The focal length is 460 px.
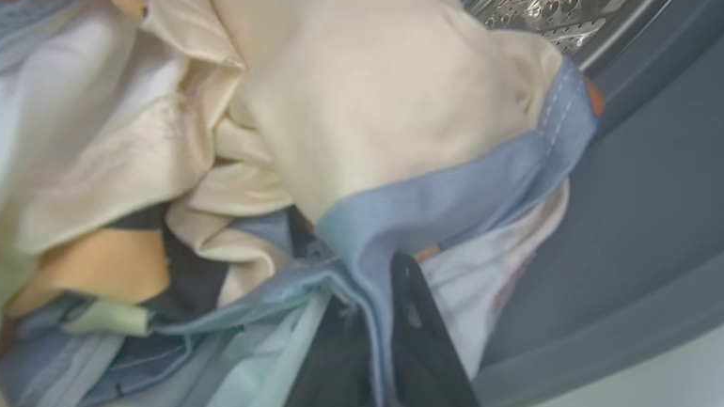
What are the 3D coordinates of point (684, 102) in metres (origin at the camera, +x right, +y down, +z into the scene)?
(0.077, -0.024, 0.104)

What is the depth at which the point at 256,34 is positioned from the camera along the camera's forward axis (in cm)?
10.2

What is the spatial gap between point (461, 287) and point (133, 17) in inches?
3.43

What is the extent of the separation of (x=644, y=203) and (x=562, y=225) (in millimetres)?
19

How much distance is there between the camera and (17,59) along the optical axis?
0.10 m

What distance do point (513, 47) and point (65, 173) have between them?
0.10 metres

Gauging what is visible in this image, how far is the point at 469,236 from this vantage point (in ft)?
0.32

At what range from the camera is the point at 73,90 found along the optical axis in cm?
9.2

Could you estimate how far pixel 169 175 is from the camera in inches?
3.82

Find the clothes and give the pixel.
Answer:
(358,73)

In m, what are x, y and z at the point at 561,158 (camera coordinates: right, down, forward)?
(0.044, -0.010, 0.099)

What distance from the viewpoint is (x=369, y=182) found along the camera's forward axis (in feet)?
0.29

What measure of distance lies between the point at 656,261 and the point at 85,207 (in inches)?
4.45

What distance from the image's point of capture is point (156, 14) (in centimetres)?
9.6

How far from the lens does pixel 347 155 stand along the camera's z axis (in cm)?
9.1
